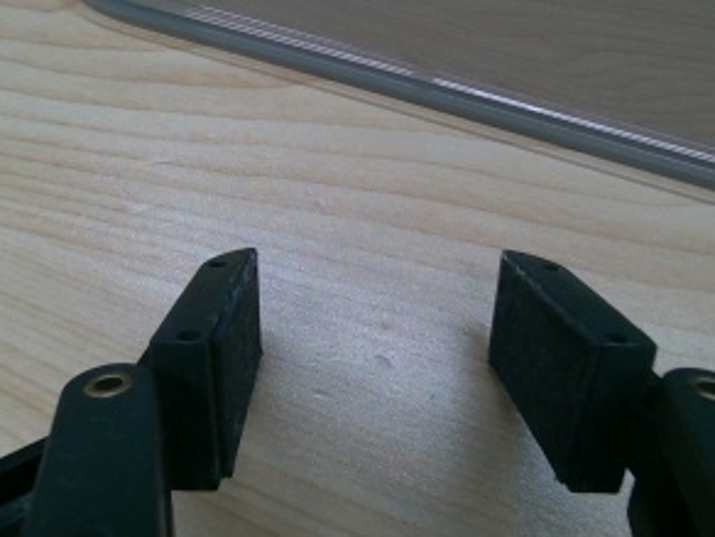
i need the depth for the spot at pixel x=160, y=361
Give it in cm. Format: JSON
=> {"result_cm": 6.6}
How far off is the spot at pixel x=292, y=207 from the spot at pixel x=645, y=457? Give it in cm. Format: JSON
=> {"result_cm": 8.6}
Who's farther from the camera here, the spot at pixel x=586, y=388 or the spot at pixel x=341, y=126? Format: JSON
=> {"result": "spot at pixel x=341, y=126"}
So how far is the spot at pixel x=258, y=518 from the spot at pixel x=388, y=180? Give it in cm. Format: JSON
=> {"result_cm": 8.0}
